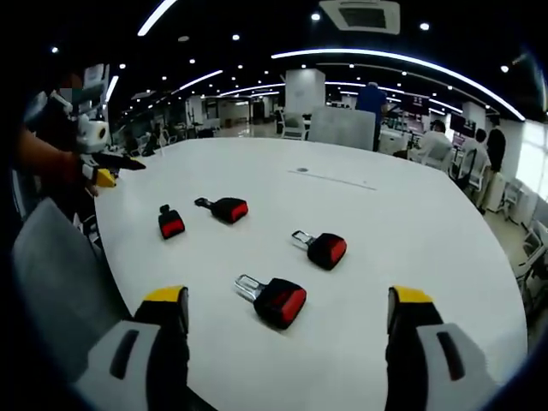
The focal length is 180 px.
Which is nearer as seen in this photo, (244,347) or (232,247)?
(244,347)

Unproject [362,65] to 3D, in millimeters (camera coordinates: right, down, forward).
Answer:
(2243, -3970, 3365)

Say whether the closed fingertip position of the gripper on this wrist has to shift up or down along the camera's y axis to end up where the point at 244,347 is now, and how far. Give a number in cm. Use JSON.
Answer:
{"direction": "down", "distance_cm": 7.9}

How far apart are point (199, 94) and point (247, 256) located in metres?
7.227

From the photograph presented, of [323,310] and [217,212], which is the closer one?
[323,310]

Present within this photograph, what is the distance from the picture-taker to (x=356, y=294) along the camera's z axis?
199 mm

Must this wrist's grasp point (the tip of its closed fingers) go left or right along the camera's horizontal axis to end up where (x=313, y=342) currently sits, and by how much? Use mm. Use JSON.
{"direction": "right", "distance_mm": 30}

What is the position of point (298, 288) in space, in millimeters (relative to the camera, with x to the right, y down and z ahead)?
(19, 85, 185)

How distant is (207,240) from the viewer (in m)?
0.294

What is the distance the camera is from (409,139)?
2148mm

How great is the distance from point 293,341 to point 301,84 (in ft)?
18.985

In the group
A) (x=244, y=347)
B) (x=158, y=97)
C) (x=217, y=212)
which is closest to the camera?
(x=244, y=347)

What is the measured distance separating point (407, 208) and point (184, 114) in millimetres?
6988

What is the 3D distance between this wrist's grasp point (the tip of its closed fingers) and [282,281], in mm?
72

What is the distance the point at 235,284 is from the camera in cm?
20.7

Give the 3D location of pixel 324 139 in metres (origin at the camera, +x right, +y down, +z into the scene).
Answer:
(0.292, -0.465, 1.105)

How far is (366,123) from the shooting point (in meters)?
0.951

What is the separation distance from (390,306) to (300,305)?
0.129 meters

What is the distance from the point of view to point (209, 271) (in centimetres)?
23.5

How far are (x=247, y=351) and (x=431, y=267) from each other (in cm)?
29.7

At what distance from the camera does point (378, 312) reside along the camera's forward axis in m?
0.170

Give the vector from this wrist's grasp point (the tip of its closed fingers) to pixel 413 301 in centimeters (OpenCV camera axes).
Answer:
(5.5, -2.1, -6.9)

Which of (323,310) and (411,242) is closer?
(323,310)

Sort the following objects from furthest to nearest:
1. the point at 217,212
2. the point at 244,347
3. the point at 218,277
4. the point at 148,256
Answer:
the point at 217,212 → the point at 148,256 → the point at 218,277 → the point at 244,347

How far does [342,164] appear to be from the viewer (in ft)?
2.198

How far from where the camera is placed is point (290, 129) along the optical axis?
2923 mm

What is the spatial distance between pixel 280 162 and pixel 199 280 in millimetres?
564
